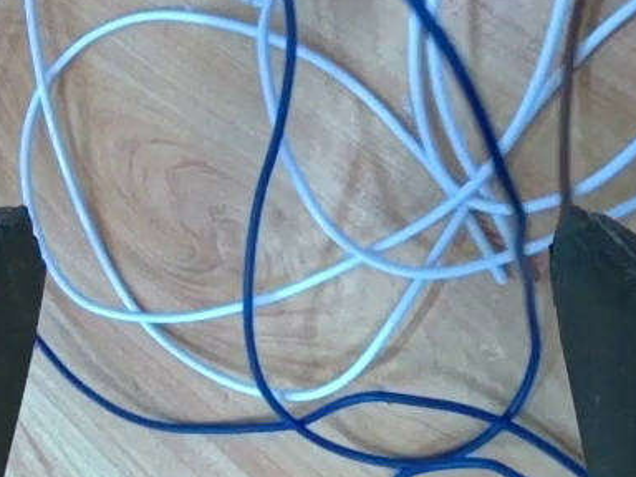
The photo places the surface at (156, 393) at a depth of 23.5 centimeters.
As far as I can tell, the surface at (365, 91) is 19.1 centimeters from the camera.
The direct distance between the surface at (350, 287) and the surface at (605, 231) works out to 8.1 centimeters.
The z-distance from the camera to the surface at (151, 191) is 22.0 centimeters.
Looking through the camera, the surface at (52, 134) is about 22.7 centimeters away.
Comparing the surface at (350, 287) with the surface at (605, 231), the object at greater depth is the surface at (350, 287).
